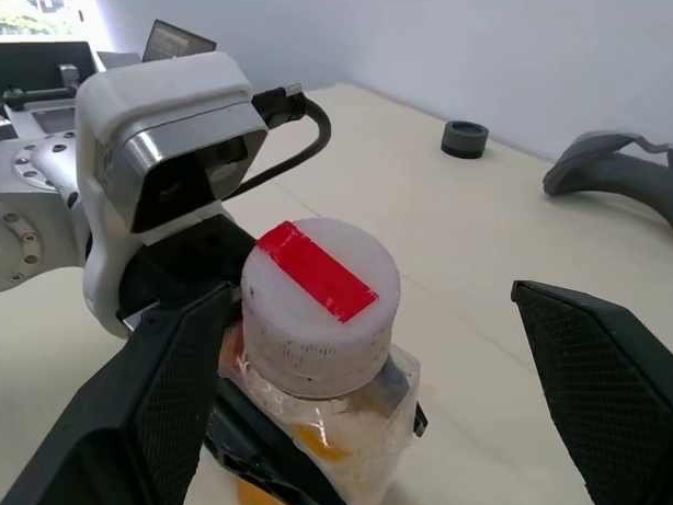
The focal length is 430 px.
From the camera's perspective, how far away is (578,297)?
84mm

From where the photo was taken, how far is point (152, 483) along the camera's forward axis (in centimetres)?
6.0

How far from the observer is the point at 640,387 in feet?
0.208

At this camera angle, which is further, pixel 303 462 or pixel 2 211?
pixel 2 211

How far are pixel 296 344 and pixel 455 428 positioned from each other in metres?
0.208

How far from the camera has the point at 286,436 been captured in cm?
11.4

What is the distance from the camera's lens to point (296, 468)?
112 millimetres

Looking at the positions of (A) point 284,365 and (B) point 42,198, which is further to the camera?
(B) point 42,198

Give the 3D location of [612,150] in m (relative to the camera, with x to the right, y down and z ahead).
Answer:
(0.315, -0.117, 0.497)

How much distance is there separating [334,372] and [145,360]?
0.156ft

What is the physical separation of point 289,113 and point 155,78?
0.052m

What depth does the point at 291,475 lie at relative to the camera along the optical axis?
11.1cm

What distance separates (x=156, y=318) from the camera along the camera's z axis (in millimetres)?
75

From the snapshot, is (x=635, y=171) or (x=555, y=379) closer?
(x=555, y=379)

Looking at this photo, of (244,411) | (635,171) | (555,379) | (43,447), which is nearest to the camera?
(43,447)

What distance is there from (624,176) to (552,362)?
0.539 m

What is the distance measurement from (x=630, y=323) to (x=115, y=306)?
0.157 metres

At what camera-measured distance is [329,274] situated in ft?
0.338

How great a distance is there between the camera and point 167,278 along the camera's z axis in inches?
5.79

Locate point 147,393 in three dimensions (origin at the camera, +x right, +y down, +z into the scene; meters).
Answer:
(-0.027, 0.020, 0.060)

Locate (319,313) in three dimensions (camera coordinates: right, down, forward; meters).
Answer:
(-0.004, 0.014, 0.097)

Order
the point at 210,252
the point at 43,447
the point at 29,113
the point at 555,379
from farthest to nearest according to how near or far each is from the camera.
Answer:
the point at 29,113 → the point at 210,252 → the point at 555,379 → the point at 43,447
